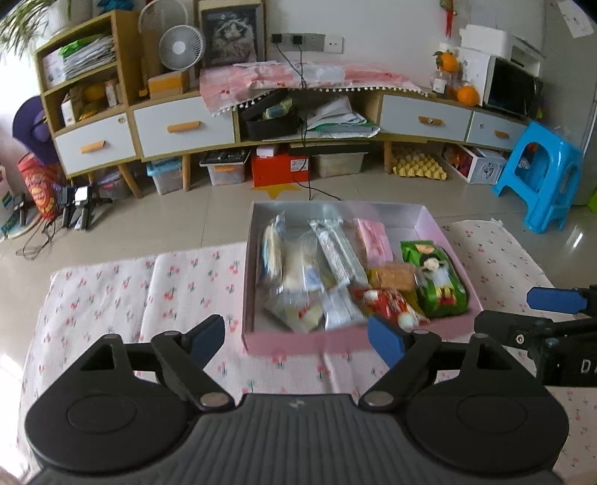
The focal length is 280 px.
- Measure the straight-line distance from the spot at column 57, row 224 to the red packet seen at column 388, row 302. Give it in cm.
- They're about 135.5 cm apart.
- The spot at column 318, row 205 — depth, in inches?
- That's 14.7 in.
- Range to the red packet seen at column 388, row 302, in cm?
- 24.3 cm.
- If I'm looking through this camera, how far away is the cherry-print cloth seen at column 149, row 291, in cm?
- That's 30.9 cm.
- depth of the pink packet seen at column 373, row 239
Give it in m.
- Roughly 0.339 m.
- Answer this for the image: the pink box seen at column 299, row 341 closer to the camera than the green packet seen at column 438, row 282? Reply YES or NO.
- YES
